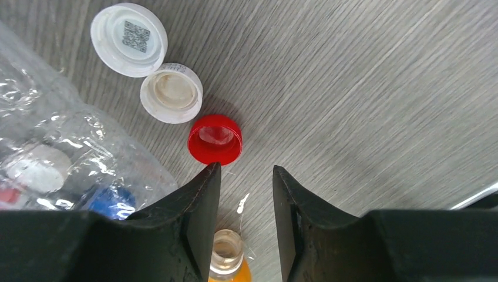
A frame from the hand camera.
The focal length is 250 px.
Looking at the red cap located at column 215, row 137 and the orange-filled bottle located at column 229, row 268, the one lying closer to the gripper's fingertips is the red cap.
To align with the gripper, the white cap located at column 128, row 35 must be shifted in the image frame to the right.
toward the orange-filled bottle located at column 229, row 268, the camera-relative depth direction for the white cap located at column 128, row 35: farther
The white cap located at column 128, row 35 is the target; the vertical direction the orange-filled bottle located at column 229, row 268 needs to travel in the image is up.
